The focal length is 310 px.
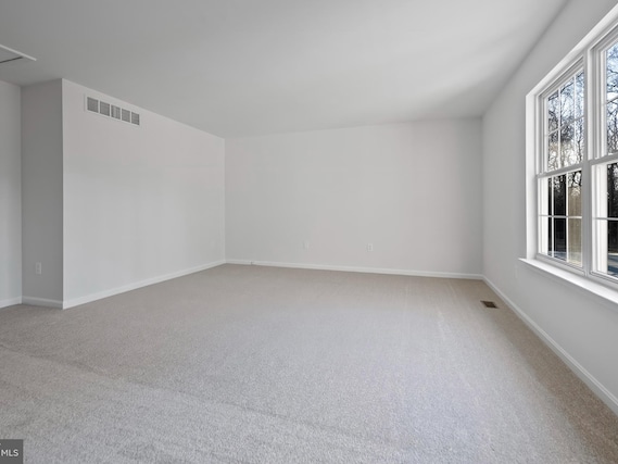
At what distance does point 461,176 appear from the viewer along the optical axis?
17.2 ft

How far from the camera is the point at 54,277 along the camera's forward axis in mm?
3482

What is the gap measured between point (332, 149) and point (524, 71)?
3.17 metres

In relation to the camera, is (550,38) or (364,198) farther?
(364,198)

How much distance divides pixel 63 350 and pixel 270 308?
195 cm

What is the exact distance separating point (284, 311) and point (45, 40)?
3.42m

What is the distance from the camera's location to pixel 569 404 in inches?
71.2

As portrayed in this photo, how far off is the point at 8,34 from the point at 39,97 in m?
1.19

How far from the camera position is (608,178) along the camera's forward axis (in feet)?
6.86

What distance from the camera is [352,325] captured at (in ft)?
10.1

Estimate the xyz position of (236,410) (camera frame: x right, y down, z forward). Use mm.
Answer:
(-409, 993, 1691)

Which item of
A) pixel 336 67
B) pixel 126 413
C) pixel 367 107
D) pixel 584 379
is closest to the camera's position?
pixel 126 413

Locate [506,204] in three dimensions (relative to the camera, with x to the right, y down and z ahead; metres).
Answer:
(2.37, -0.33, 3.80)

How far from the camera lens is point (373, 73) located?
11.2 ft

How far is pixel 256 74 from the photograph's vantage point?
11.2 feet

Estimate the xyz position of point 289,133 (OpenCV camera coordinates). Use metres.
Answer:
(-0.40, -1.97, 6.09)

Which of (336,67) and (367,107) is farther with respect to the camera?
(367,107)

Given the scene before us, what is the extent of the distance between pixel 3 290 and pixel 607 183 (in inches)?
230

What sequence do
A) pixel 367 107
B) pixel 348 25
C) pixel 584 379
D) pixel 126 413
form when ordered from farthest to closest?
pixel 367 107
pixel 348 25
pixel 584 379
pixel 126 413

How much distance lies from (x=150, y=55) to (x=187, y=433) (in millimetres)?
3225

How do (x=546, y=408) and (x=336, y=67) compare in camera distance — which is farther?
(x=336, y=67)

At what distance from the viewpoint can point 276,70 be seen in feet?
10.9

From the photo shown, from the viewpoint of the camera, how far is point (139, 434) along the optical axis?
148cm
